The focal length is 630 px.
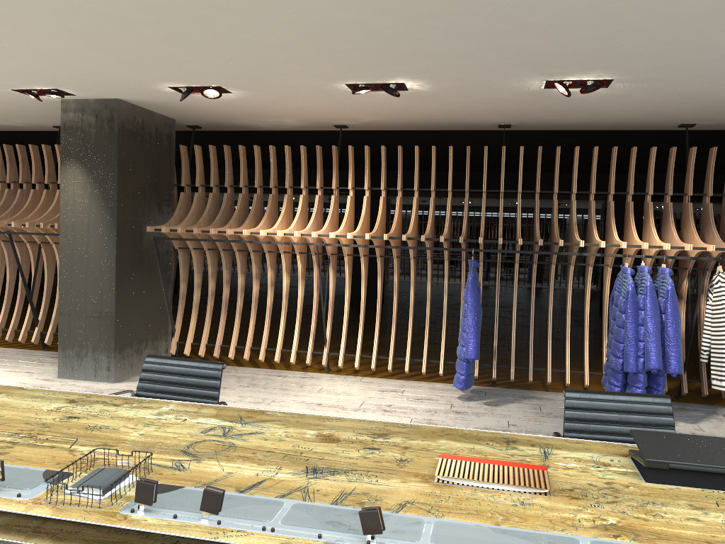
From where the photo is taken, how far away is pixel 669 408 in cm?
284

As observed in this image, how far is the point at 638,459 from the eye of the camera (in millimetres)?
2177

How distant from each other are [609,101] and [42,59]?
15.2 feet

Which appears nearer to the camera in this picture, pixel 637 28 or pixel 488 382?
pixel 637 28

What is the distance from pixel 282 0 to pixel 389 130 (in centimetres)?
492

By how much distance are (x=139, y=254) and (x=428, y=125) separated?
340cm

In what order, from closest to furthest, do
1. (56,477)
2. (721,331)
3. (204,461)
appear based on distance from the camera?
(56,477) → (204,461) → (721,331)

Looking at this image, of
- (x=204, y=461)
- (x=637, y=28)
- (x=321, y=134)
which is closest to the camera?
(x=204, y=461)

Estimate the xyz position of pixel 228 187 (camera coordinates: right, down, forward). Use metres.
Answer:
(-1.56, -0.86, 7.28)

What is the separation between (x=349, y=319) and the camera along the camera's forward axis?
11449 millimetres

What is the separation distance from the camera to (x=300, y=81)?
16.8ft

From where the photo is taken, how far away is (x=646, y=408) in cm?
285

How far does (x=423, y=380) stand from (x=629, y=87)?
3.55m

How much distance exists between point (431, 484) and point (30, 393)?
79.2 inches

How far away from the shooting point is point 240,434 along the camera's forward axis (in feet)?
8.08

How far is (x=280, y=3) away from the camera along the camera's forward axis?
11.1 ft

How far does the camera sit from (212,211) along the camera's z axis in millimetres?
7304

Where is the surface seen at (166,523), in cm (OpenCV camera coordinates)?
(-53, 71, 170)

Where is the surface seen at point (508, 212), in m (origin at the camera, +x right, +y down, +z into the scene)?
(3.09, -1.04, 13.25)

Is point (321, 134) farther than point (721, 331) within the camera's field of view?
Yes

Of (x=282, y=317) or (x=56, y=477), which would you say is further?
(x=282, y=317)

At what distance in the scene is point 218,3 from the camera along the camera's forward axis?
11.2 ft

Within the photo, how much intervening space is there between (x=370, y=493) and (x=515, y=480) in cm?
48
